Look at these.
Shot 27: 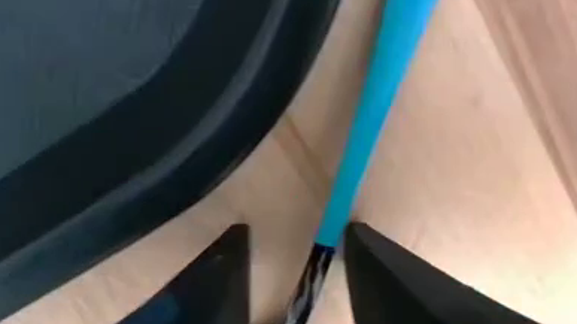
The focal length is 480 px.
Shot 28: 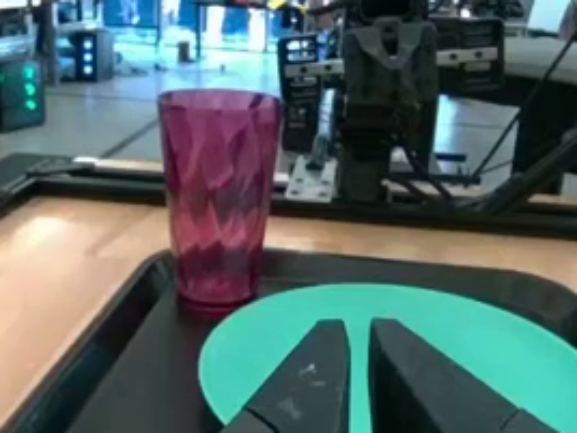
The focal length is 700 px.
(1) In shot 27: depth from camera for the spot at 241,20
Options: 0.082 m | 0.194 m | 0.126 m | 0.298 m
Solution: 0.082 m
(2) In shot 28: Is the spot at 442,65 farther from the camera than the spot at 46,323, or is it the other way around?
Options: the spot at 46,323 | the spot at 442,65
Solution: the spot at 442,65
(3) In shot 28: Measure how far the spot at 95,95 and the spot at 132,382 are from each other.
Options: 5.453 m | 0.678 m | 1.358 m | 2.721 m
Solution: 5.453 m
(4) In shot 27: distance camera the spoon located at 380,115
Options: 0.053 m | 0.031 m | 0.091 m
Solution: 0.091 m
